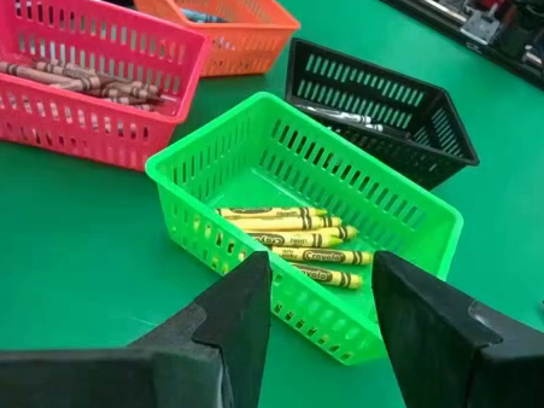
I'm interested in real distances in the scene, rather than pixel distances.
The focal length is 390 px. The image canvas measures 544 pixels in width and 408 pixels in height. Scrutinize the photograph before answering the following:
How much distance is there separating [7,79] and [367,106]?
283mm

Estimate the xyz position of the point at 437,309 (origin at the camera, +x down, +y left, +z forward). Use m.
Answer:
(0.019, -0.030, 0.069)

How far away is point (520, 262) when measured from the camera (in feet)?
1.021

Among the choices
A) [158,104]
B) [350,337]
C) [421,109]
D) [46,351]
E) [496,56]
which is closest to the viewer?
[46,351]

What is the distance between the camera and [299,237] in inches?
9.43

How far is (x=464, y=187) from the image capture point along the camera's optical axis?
358 millimetres

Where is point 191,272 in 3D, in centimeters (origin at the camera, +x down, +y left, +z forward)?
(3.8, 4.5, 21.9)

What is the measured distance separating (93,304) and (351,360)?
0.132 metres

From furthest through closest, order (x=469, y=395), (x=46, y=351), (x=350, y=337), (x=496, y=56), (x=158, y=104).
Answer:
(x=496, y=56) → (x=158, y=104) → (x=350, y=337) → (x=469, y=395) → (x=46, y=351)

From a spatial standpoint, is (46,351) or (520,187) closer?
(46,351)

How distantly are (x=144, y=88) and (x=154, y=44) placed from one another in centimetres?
3.3

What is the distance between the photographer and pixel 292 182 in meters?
0.277

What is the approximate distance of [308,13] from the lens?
512 millimetres

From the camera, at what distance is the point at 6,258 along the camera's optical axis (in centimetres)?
19.5

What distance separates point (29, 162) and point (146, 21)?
12.3 cm

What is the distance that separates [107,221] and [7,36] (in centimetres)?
16.6

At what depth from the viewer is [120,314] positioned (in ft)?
0.635

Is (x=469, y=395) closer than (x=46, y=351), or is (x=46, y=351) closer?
(x=46, y=351)

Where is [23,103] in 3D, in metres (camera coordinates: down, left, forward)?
(-0.054, 0.133, 0.212)

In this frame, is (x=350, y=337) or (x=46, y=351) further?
(x=350, y=337)

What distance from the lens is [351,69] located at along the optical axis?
0.347m

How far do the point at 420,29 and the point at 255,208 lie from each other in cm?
53.8

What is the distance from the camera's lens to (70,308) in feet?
0.619
